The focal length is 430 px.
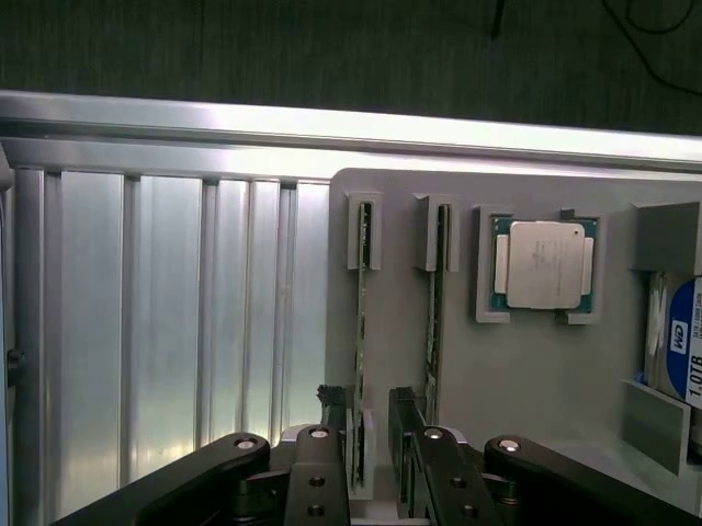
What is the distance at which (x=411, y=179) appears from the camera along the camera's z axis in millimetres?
218

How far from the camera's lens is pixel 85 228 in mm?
224

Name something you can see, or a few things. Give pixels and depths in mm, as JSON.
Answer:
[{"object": "square silver CPU chip", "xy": [546, 263], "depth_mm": 209}, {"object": "hard drive", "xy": [681, 345], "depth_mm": 200}, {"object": "ram", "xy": [360, 297], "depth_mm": 198}, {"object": "grey holder", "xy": [484, 292], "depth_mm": 212}]

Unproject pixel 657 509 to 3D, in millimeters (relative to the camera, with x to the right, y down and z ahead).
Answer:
(55, 43, 76)

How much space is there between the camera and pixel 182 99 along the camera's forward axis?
1.023 metres

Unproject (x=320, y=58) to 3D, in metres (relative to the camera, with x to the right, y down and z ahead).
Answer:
(-0.071, -0.507, 1.039)

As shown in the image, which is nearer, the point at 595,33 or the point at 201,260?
the point at 201,260

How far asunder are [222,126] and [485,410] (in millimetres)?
201

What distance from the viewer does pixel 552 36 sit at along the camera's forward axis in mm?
1069

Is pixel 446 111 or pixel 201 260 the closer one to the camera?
pixel 201 260

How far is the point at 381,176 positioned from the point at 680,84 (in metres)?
1.284

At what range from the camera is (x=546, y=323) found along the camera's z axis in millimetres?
224

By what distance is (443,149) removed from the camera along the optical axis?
0.227 meters

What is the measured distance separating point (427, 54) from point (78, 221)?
3.358 ft

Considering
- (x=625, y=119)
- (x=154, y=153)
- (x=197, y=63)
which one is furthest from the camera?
(x=625, y=119)

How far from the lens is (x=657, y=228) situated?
8.26 inches

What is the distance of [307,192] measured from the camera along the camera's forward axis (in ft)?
0.739

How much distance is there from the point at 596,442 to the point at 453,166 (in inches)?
6.60
